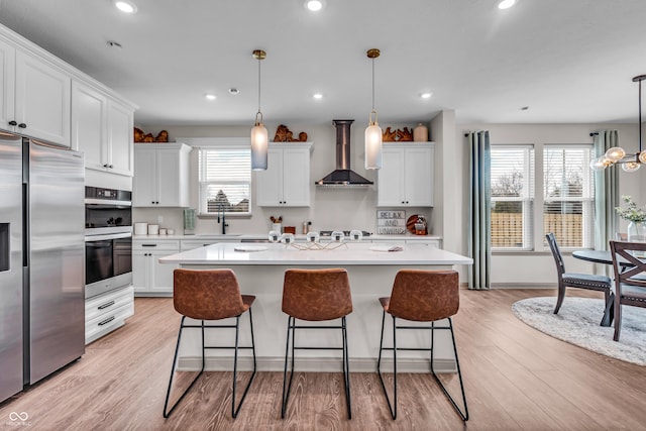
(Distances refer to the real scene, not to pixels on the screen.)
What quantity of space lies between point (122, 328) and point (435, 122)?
16.4ft

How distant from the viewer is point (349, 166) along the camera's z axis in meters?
5.05

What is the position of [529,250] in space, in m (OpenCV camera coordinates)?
(3.50, 0.60, 5.32)

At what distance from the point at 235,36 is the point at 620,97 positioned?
15.8 ft

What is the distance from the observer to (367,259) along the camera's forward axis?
2232 mm

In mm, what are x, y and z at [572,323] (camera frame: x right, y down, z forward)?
(2759, 1193, 3461)

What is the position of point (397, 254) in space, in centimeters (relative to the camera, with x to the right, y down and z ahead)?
(60, 32, 252)

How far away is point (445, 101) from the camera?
4227 millimetres

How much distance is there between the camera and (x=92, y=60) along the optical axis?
304 centimetres

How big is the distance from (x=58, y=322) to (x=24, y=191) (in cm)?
101

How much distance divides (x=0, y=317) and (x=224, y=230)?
3254 mm

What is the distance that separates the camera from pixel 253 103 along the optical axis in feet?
14.0

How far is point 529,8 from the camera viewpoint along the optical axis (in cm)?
228

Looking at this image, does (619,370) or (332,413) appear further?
(619,370)

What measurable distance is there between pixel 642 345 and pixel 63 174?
205 inches

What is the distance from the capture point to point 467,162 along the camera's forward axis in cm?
529

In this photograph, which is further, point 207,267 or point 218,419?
point 207,267

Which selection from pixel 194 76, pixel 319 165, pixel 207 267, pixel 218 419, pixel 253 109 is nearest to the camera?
pixel 218 419

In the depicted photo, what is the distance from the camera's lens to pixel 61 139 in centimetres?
270

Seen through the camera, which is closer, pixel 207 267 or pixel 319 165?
pixel 207 267

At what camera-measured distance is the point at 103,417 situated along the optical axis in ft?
6.30

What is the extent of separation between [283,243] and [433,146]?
3189 millimetres

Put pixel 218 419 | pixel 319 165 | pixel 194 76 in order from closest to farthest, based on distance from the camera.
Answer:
pixel 218 419 < pixel 194 76 < pixel 319 165
